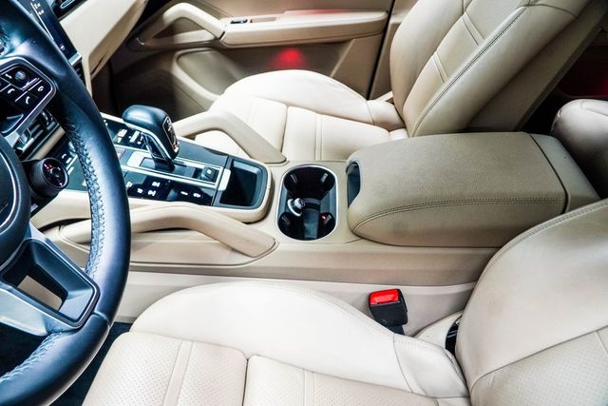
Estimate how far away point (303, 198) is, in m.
0.687
